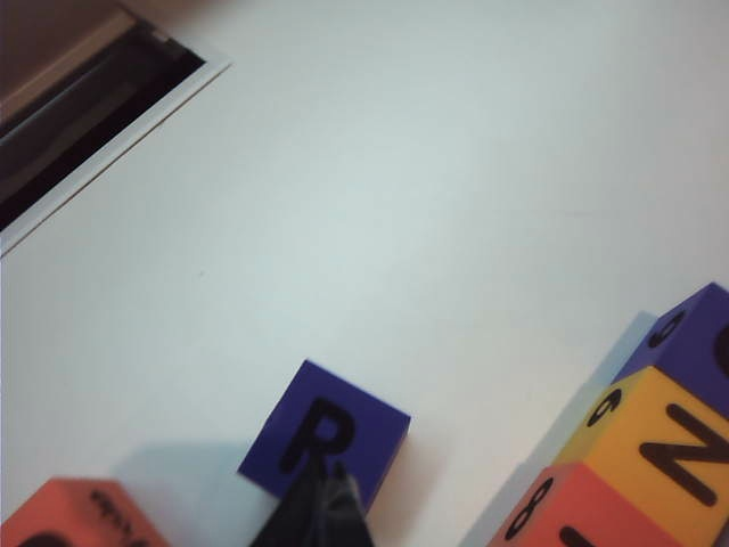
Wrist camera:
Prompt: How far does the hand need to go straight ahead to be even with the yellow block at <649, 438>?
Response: 3.2 in.

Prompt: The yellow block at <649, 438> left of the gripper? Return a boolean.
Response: False

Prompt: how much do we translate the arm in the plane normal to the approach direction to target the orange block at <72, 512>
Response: Left: 4.1 in, down: 3.7 in.

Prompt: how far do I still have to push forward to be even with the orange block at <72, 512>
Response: 2.4 in.

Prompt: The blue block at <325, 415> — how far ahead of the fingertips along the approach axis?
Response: 3.5 in.

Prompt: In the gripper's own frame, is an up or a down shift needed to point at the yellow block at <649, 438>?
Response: Down.

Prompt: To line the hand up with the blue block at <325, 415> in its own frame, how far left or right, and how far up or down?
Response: Left: 0.4 in, down: 2.8 in.

